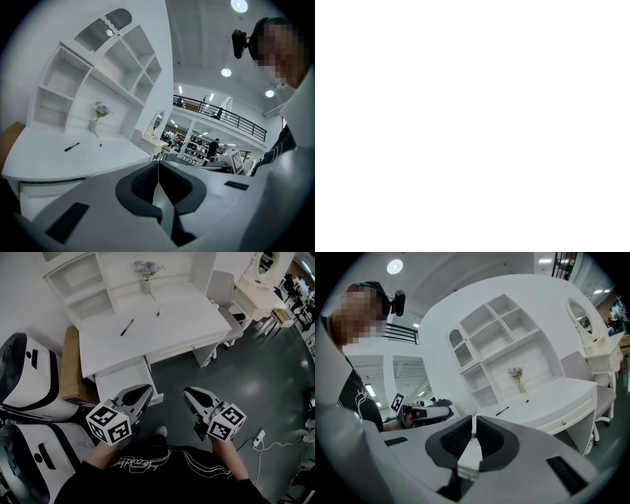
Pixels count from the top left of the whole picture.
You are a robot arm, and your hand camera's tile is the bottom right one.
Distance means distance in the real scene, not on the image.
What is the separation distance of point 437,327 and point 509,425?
2.105 meters

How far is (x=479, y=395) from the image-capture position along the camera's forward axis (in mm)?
1029

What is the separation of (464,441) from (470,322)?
1.256m

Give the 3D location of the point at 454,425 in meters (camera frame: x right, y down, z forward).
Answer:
(-0.023, 0.055, 0.076)

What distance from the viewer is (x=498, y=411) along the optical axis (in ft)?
2.089

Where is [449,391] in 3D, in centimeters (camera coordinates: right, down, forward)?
(-47.0, 25.7, 140.2)

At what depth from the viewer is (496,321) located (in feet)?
2.295

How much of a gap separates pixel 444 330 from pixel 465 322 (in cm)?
72.7

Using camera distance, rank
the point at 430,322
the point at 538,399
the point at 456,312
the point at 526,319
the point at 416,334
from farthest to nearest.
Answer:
the point at 416,334 > the point at 430,322 > the point at 456,312 > the point at 526,319 > the point at 538,399

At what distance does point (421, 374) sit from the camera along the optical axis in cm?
289.7

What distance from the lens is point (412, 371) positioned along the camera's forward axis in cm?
237.1

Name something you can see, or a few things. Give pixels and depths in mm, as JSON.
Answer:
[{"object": "pen", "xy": [502, 410], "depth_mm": 624}]

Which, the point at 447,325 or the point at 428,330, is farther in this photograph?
the point at 428,330

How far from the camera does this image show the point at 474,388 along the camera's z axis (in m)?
1.003

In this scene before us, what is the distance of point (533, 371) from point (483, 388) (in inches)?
27.76

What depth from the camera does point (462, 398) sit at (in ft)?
4.208

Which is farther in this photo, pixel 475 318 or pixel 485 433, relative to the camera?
pixel 475 318

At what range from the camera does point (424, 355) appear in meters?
1.743
